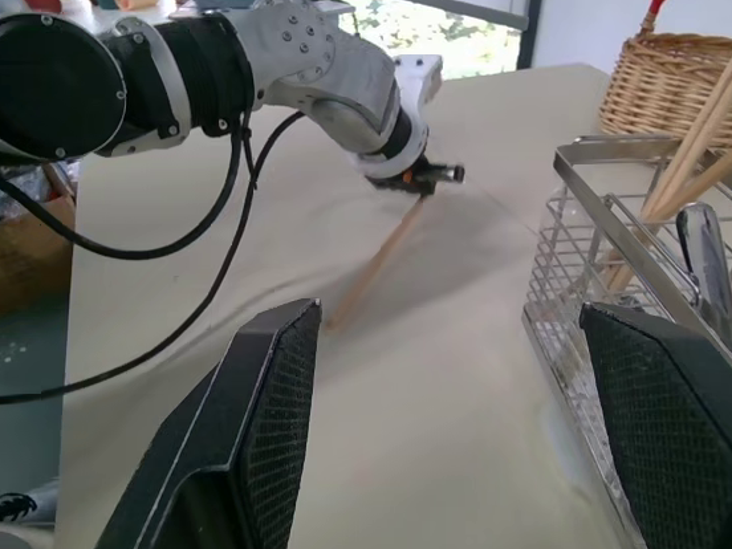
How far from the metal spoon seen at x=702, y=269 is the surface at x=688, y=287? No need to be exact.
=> 1 centimeter
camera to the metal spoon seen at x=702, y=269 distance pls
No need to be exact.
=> 20 centimeters
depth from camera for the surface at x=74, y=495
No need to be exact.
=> 28 centimeters
